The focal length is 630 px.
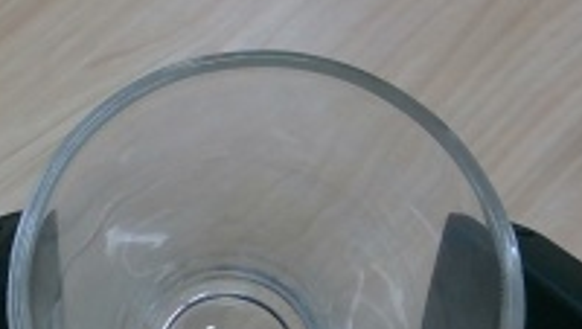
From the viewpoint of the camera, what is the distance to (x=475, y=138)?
11.01 inches

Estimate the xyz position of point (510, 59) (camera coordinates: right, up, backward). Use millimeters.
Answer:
(93, 44, -298)

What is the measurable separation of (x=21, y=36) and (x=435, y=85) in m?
0.18

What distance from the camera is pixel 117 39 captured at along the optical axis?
27.8 cm

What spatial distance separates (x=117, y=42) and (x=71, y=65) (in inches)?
0.91

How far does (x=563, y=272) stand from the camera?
0.09 meters

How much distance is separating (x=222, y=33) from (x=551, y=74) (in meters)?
0.14

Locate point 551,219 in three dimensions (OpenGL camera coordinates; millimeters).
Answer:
(101, -23, -269)

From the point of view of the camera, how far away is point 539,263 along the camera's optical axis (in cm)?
9.0

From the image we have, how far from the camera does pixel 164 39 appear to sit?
0.28 metres

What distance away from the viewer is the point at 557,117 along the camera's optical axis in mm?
288

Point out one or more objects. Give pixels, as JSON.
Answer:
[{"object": "glass", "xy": [263, 298]}]

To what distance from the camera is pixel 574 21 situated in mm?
310

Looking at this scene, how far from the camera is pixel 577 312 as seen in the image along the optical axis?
0.259 feet

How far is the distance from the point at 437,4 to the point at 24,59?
0.19 m
